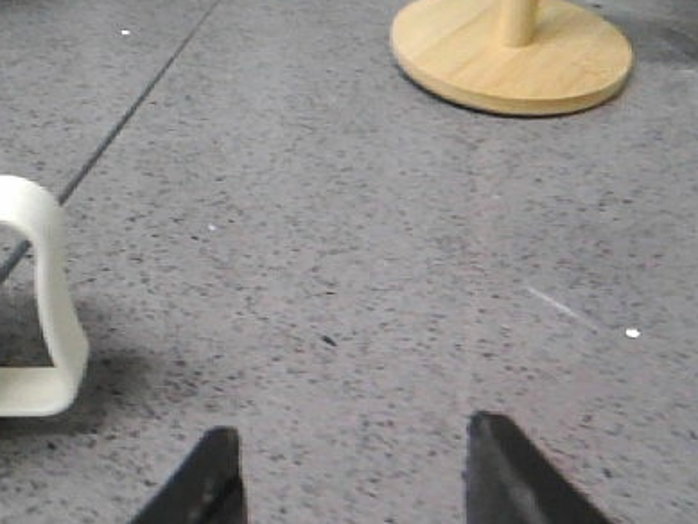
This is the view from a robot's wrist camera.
Check if the spot at pixel (210, 160) is closer to camera than the spot at pixel (576, 61). Return a boolean.
true
Would you say the spot at pixel (128, 67) or the spot at pixel (388, 503) is farther from the camera? Tell me briefly.
My answer is the spot at pixel (128, 67).
what is distance between the spot at pixel (128, 67) and the spot at pixel (388, 503)
Tell me briefly.
I'd say 29.3 centimetres.
distance camera the spot at pixel (287, 438)
Tell me briefly.
26.6 centimetres.
How far away does the spot at pixel (101, 349) sit from the point where this was shot? Tell me briefly.
Around 29.4 centimetres.
How far is the spot at pixel (693, 460) from where the picture was taken? Tell me briefly.
The spot at pixel (693, 460) sits about 26.5 centimetres away.
